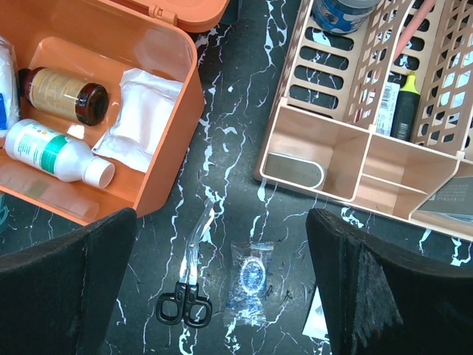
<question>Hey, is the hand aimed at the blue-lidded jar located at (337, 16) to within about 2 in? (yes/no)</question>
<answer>No.</answer>
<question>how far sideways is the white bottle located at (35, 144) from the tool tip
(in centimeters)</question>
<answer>I'd say 18.7 cm left.</answer>
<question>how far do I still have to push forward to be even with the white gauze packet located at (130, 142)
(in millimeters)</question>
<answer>About 141 mm.</answer>
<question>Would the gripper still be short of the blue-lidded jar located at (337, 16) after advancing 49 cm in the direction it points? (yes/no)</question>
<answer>No.</answer>
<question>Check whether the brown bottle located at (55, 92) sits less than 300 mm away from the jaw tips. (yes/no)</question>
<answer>Yes.</answer>
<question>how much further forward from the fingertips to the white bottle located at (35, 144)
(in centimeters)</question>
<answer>12.6 cm from the fingertips.</answer>
